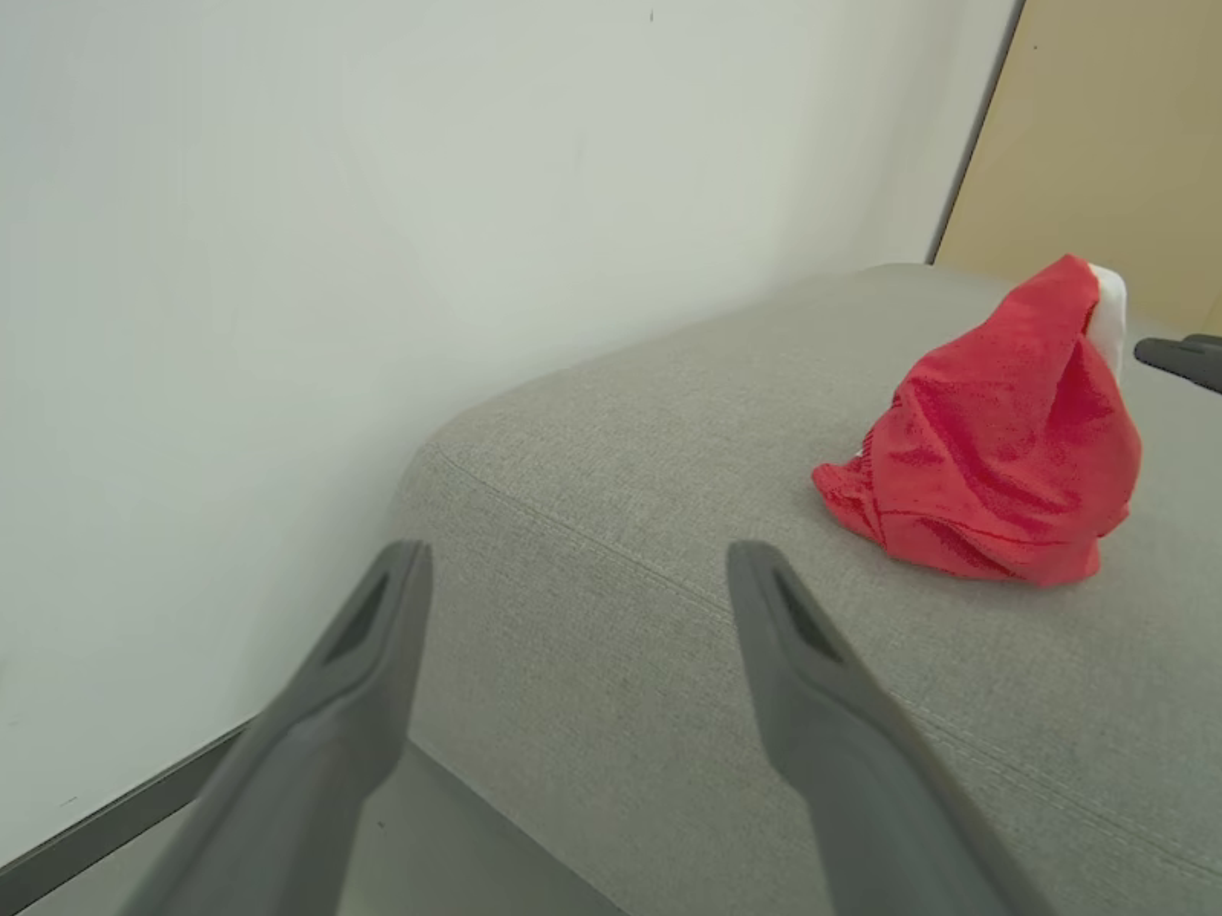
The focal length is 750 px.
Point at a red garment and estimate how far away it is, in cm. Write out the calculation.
Location: (984, 488)
Endpoints: (890, 552), (1117, 384)
Span in pixels = √((1117 − 890)² + (552 − 384)²) = 282 px
Physical span ≈ 12.8 cm
Distance from the camera = focal length × physical span / span in pixels = 750 × 12.8 / 282 = 34.0 cm
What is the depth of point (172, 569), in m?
0.484
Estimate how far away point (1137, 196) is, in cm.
128.8
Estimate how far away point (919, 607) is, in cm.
35.8
